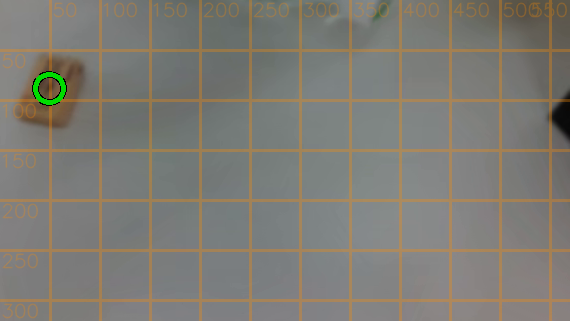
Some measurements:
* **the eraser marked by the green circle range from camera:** 29 cm.
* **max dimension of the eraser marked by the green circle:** 4 cm.
